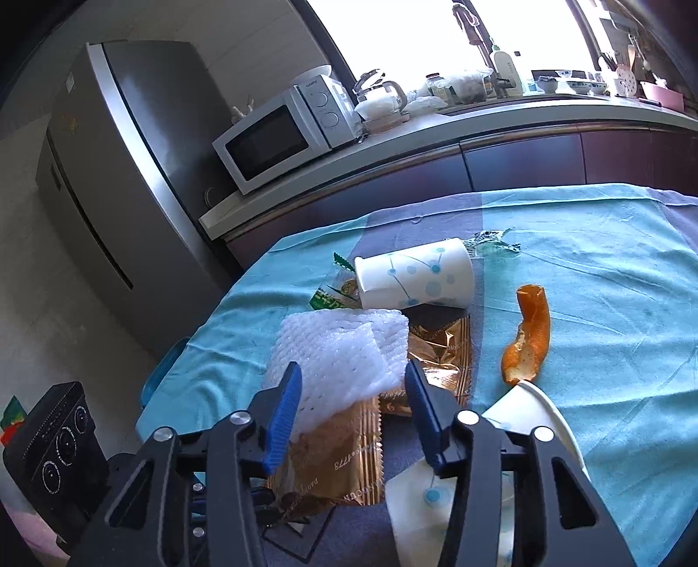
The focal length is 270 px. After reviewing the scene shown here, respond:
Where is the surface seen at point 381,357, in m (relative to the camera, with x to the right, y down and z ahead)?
(0.016, 0.028, 0.136)

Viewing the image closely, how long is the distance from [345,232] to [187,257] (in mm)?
575

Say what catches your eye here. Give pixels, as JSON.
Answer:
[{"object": "foam net", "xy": [336, 353]}]

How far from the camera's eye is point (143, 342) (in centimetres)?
113.2

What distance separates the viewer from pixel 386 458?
13.9 cm

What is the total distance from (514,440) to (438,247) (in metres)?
0.14

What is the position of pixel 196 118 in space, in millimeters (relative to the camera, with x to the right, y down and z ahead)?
(-597, -711, 724)

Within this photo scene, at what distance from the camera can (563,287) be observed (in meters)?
0.16

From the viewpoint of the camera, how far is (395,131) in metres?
0.62

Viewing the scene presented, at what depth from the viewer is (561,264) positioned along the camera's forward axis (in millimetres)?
176

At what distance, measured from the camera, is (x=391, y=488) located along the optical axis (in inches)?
3.43

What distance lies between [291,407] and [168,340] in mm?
1275

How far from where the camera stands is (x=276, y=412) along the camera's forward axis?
83mm

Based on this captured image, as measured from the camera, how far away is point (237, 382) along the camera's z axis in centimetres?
24.9

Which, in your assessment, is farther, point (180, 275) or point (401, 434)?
point (180, 275)

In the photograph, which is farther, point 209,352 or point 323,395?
point 209,352

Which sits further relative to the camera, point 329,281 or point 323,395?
point 329,281

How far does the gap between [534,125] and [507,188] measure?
0.18m
